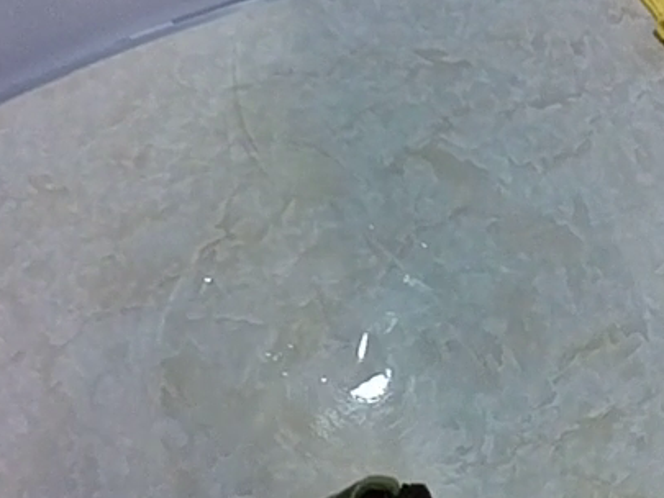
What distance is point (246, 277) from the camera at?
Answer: Around 38.7 centimetres.
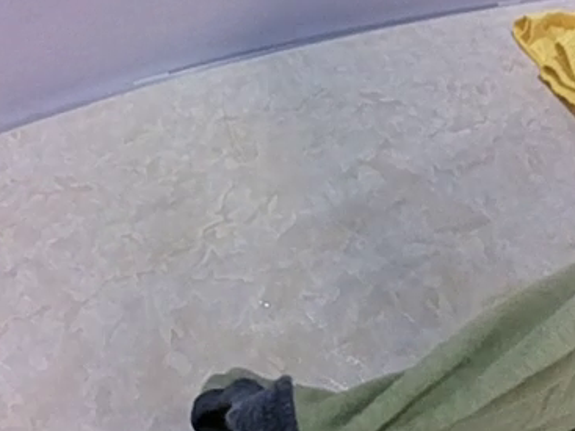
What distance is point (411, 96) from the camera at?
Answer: Around 58.1 centimetres.
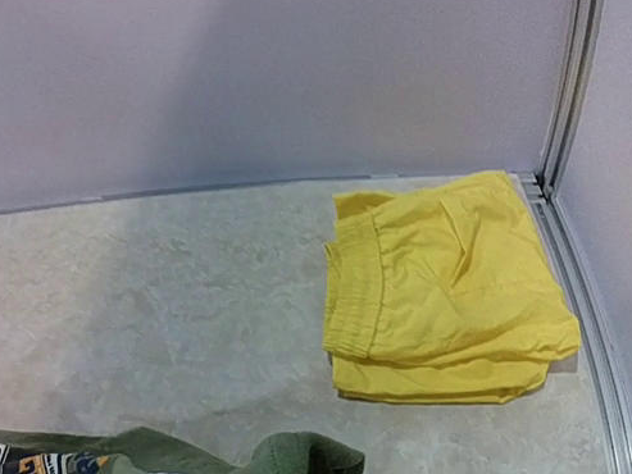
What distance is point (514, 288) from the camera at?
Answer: Around 45.5 centimetres.
